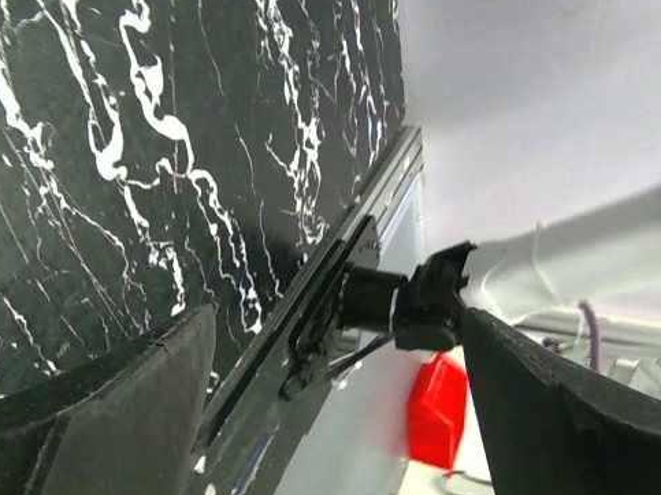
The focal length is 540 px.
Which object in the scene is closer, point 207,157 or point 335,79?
point 207,157

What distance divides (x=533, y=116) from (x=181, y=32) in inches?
18.68

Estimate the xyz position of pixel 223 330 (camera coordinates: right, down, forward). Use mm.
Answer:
(-71, 55, 360)

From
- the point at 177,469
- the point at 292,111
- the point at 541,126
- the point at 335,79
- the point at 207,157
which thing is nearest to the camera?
the point at 177,469

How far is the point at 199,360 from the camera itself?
13.3 centimetres

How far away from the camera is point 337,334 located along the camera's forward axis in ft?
1.718

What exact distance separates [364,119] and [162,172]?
0.298m

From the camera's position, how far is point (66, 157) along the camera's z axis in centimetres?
23.3

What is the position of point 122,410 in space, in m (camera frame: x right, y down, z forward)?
(-0.034, 0.027, 0.088)

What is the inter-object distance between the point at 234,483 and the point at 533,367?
35.9cm

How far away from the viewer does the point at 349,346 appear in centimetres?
56.1

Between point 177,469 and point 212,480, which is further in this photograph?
point 212,480

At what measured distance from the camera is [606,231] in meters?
0.369

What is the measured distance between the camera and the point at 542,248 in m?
0.403

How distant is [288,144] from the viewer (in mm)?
409

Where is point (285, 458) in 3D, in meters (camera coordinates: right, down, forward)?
(-0.040, 0.187, 0.472)

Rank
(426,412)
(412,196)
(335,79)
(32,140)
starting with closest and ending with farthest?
(32,140)
(335,79)
(412,196)
(426,412)

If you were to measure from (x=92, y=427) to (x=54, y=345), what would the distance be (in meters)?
0.185

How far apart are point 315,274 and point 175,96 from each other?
231mm

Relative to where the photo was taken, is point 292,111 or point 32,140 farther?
point 292,111

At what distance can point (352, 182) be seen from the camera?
0.534 meters

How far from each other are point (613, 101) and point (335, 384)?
0.434m

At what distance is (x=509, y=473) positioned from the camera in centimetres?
10.5
